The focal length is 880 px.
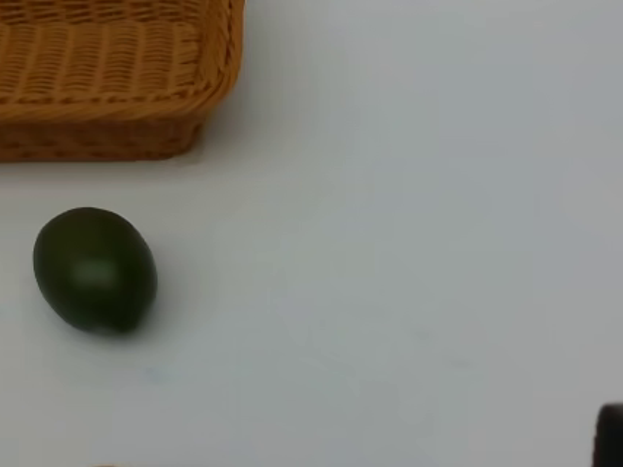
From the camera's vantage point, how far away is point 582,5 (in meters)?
0.672

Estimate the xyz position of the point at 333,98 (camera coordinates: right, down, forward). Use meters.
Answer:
(0.015, -0.091, 0.598)

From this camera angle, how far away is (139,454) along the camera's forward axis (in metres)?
0.412

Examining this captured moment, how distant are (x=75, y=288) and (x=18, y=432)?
0.075 meters

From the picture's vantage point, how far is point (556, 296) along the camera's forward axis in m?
0.479

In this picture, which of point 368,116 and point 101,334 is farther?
point 368,116

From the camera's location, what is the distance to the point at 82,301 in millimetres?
424

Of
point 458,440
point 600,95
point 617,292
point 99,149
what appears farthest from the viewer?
point 600,95

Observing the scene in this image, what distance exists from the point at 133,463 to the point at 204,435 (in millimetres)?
36

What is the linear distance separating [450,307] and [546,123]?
0.169 m

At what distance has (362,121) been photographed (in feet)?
1.904

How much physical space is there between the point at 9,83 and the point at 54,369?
0.255 meters

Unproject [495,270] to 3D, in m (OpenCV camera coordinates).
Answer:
(0.100, 0.020, 0.492)

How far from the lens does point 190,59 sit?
0.626m

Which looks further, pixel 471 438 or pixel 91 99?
pixel 91 99

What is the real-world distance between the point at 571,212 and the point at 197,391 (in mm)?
241

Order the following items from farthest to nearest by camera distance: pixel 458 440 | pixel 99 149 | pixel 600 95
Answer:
pixel 600 95, pixel 99 149, pixel 458 440

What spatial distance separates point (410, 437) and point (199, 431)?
0.101m

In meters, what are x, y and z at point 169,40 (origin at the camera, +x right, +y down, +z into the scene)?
(-0.104, -0.142, 0.642)

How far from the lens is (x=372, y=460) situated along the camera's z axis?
1.351ft

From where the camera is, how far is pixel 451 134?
22.46 inches

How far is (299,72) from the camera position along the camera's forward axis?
24.36 inches

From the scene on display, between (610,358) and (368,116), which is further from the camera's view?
(368,116)
